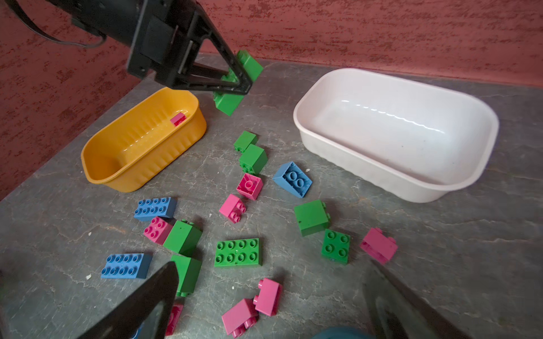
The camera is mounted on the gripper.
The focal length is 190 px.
<question>Give your best guess for how wide the white bin at 408,133 is. Measure in millimetres. Reply in plain English.</question>
<answer>Maybe 168 millimeters.</answer>
<question>how long is the small green brick at 238,253
Measure in millimetres. Reply in plain English.</question>
<answer>Roughly 65 millimeters at its longest.</answer>
<question>I want to know how far the pink brick at 266,300 is from the white bin at 408,133. Measure in millimetres. Reply in plain English.</question>
<answer>326 millimeters or so.</answer>
